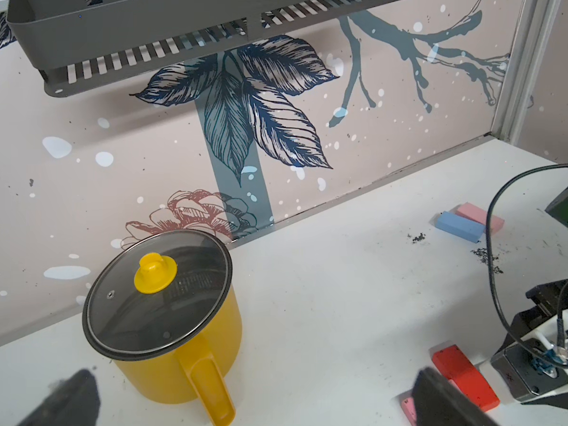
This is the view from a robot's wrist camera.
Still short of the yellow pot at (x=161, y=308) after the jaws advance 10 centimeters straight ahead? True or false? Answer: True
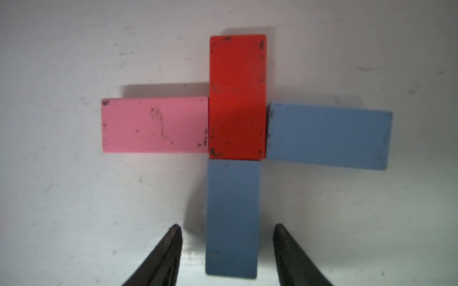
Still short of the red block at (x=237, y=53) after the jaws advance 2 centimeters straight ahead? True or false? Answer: True
